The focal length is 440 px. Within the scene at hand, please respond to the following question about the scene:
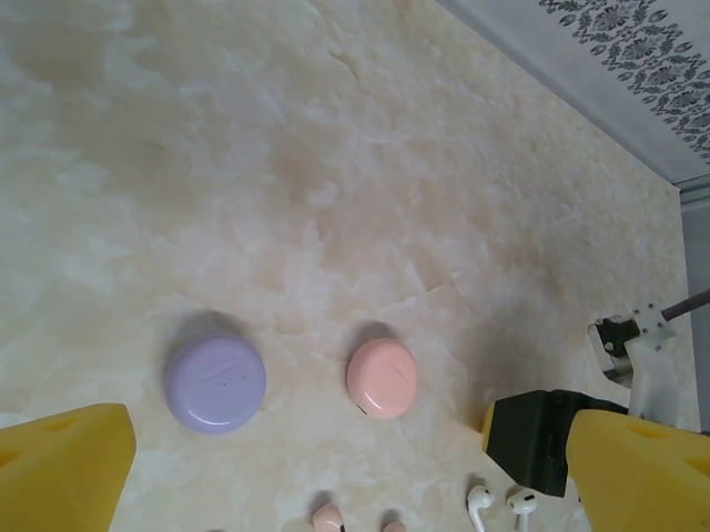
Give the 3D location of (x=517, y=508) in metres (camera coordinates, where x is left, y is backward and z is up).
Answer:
(-0.130, -0.329, -0.182)

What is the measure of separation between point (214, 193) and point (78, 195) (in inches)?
2.60

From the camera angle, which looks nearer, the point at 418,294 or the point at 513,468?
the point at 513,468

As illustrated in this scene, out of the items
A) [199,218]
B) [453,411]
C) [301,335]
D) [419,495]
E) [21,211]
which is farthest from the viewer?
[453,411]

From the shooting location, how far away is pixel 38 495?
0.217 ft

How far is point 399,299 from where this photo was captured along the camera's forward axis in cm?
30.6

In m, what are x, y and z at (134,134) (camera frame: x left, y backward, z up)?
(0.110, -0.223, 0.070)

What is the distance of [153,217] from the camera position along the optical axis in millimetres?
223

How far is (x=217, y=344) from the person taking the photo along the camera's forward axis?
8.35 inches

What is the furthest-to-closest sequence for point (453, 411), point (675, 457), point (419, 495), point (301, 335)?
point (453, 411)
point (419, 495)
point (301, 335)
point (675, 457)

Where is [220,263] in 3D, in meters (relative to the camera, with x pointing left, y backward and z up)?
(0.070, -0.238, 0.004)

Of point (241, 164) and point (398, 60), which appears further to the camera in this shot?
point (398, 60)

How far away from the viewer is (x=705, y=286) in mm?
652

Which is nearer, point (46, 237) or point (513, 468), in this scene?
point (46, 237)

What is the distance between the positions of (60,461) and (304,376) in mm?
190

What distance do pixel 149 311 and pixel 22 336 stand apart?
0.05 m

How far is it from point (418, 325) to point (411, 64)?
8.24 inches

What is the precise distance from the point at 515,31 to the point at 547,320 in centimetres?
29.8

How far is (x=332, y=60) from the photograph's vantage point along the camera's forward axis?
306 mm

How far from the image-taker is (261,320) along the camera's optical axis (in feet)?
0.81

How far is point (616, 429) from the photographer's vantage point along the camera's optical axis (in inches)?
3.23

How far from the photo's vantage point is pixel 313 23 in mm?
301
